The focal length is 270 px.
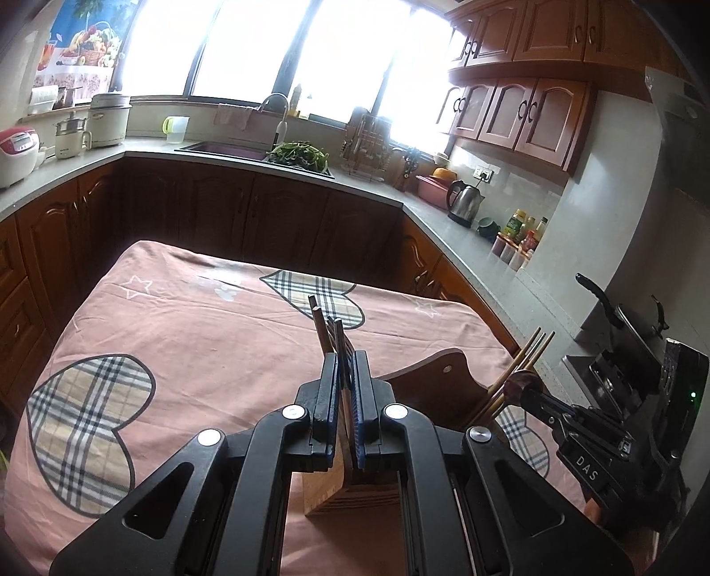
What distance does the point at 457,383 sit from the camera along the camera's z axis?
19.0 cm

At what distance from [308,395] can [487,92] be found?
1.662 meters

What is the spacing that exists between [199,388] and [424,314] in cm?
45.2

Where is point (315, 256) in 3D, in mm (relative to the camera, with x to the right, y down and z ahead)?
(-135, -174, 1395)

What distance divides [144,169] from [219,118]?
637 mm

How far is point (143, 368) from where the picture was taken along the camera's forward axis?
258mm

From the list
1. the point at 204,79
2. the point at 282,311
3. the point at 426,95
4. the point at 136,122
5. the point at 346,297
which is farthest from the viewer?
the point at 426,95

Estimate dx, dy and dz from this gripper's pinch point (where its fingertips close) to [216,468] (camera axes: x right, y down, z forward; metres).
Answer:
(-0.031, 0.010, -0.078)

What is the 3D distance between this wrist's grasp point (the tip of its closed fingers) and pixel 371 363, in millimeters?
288

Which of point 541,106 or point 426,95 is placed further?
point 426,95

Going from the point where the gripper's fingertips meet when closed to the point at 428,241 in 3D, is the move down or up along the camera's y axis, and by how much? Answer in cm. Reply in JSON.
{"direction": "up", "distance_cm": 22.6}

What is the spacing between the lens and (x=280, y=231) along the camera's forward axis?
1292mm

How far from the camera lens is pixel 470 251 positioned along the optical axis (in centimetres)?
95.1

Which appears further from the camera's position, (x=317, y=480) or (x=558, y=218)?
(x=558, y=218)

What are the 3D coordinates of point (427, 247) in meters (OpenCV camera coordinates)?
(0.336, -0.170, 1.029)

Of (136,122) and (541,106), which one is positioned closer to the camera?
(541,106)

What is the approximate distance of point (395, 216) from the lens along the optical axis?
130.4cm

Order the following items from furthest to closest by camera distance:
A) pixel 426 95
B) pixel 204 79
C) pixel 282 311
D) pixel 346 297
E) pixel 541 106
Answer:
pixel 426 95, pixel 204 79, pixel 541 106, pixel 346 297, pixel 282 311

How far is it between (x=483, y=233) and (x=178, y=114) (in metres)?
1.996

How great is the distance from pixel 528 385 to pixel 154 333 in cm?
42.5

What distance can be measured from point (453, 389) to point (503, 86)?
4.979ft

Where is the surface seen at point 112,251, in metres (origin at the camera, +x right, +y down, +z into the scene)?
(-1.197, -0.205, 1.044)

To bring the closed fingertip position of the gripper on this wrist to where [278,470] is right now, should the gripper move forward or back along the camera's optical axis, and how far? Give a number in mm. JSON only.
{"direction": "back", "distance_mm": 77}

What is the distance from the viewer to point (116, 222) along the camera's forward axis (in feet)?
3.341

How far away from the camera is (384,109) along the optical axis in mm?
1639

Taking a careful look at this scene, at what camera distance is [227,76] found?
1341 mm

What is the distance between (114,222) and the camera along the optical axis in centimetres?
99.9
